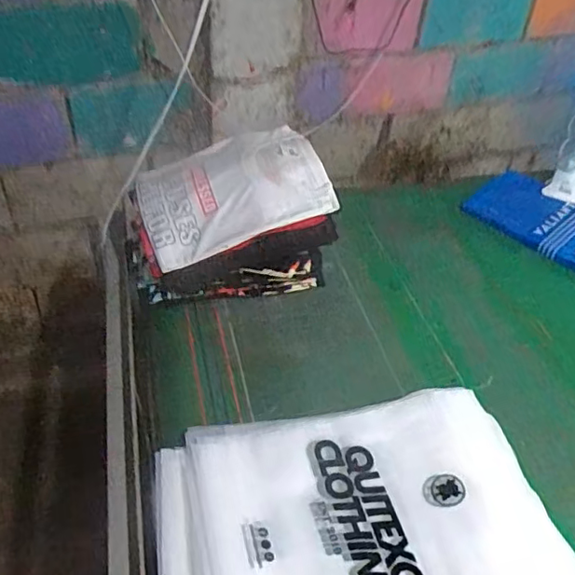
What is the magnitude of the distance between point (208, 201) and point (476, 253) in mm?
533

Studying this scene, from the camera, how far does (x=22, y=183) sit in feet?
5.320

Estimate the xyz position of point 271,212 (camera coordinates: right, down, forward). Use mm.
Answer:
(-23, -110, 826)

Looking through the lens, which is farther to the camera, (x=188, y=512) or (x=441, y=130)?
(x=441, y=130)

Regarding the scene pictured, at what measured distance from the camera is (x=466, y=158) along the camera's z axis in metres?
2.283

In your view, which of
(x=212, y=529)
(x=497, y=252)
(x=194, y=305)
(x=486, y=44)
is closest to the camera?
(x=212, y=529)

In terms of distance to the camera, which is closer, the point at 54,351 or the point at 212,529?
the point at 212,529

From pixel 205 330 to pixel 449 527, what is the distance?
0.438 metres

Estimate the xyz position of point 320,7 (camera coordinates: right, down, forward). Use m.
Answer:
(0.101, -0.863, 1.723)

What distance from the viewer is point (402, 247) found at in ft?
3.443

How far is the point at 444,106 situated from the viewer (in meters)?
2.137

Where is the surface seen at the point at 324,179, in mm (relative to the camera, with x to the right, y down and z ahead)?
(56, -164, 850)

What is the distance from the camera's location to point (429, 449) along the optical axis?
684 millimetres

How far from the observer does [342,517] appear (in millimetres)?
638

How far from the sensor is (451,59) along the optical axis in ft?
6.750

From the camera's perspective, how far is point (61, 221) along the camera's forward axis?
1.698m

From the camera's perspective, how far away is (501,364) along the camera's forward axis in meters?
0.872

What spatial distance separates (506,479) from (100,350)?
1512mm

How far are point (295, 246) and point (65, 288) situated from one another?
1.212 meters

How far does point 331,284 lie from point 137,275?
12.55 inches

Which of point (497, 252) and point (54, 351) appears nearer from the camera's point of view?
point (497, 252)

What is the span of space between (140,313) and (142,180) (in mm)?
220

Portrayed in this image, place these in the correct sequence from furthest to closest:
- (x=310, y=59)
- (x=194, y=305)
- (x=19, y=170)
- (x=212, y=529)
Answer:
(x=310, y=59), (x=19, y=170), (x=194, y=305), (x=212, y=529)
